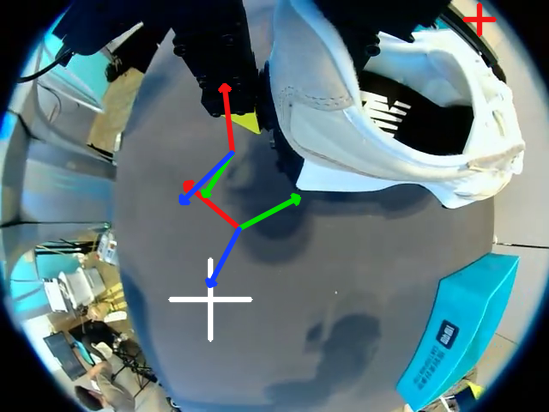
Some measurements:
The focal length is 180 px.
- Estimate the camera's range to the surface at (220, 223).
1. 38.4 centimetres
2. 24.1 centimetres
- 2. 24.1 centimetres
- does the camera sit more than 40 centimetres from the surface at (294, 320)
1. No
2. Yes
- 1. No
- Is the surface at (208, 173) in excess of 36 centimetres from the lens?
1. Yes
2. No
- 2. No
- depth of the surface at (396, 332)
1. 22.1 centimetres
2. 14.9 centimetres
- 1. 22.1 centimetres
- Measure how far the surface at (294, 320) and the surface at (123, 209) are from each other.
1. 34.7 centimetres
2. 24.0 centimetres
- 1. 34.7 centimetres
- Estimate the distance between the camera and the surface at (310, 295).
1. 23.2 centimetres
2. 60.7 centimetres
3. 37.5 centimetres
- 1. 23.2 centimetres
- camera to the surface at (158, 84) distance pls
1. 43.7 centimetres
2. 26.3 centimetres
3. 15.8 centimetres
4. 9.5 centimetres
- 2. 26.3 centimetres
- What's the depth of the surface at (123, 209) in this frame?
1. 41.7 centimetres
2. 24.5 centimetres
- 2. 24.5 centimetres
